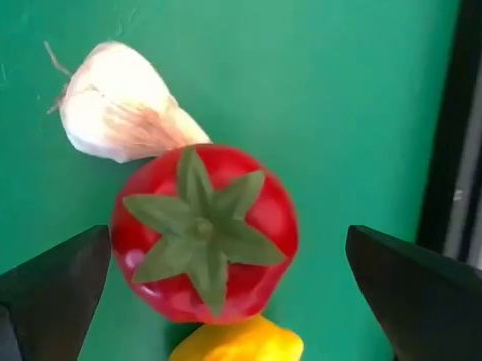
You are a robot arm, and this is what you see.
Question: To swap the places of the whitish garlic-like bulb seen at (121, 114) and the small yellow-orange oval fruit seen at (238, 344), which way in the image must the small yellow-orange oval fruit seen at (238, 344) move, right or left?
Answer: left

Question: From the camera's view, which of left or right makes the statement 'the small yellow-orange oval fruit seen at (238, 344) lies to the ___ of the whitish garlic-like bulb seen at (121, 114)' untrue?
Answer: left

